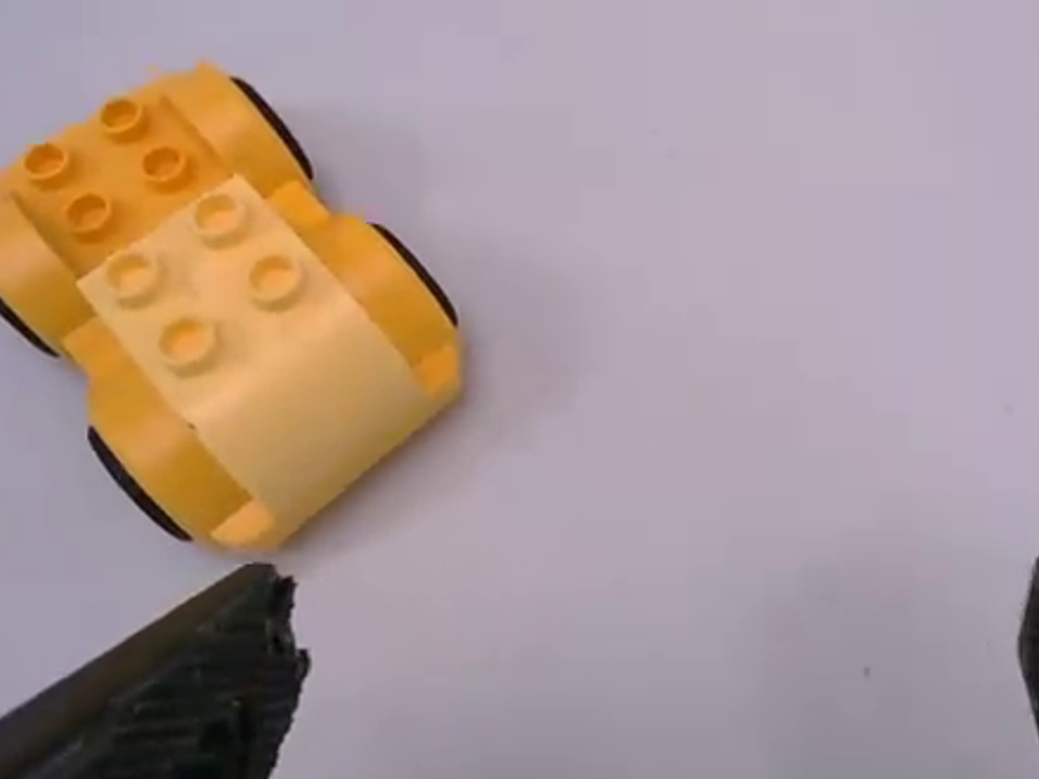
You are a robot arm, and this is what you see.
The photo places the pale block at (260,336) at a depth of six inches.
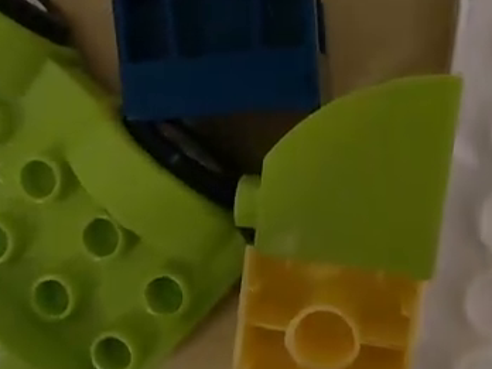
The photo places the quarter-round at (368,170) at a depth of three inches.
